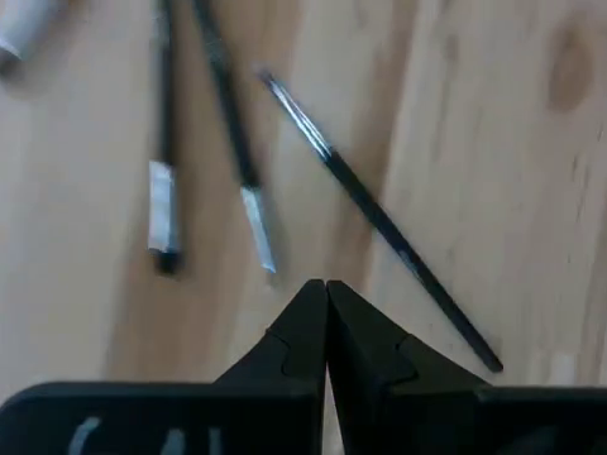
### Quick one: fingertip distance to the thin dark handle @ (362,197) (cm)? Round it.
5 centimeters.

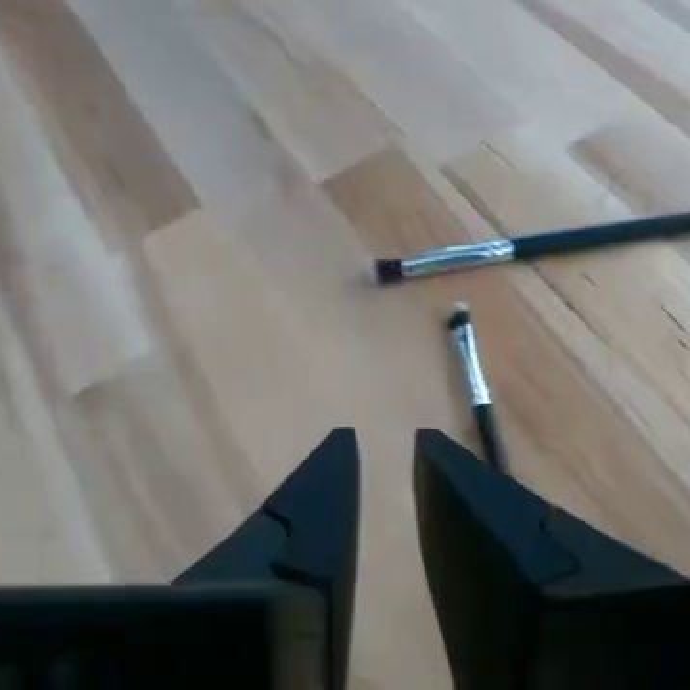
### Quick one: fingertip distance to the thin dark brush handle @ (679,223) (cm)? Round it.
17 centimeters.

